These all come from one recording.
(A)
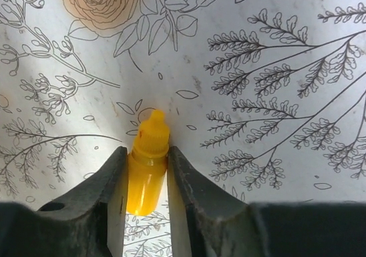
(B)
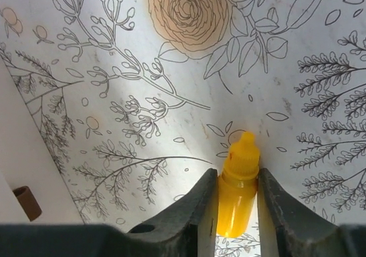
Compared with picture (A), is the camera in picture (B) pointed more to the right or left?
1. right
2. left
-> 2. left
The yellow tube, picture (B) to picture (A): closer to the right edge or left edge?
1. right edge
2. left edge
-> 2. left edge
